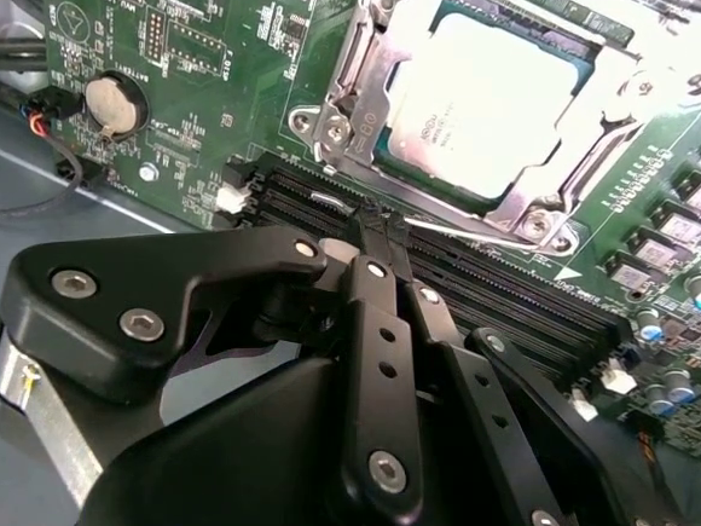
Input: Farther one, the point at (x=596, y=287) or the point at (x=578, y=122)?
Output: the point at (x=596, y=287)
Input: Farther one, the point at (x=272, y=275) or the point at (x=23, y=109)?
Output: the point at (x=23, y=109)
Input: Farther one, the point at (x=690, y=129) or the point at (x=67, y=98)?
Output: the point at (x=67, y=98)
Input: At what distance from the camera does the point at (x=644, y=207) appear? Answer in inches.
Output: 5.7 inches
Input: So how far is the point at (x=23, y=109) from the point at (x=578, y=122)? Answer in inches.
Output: 7.0 inches
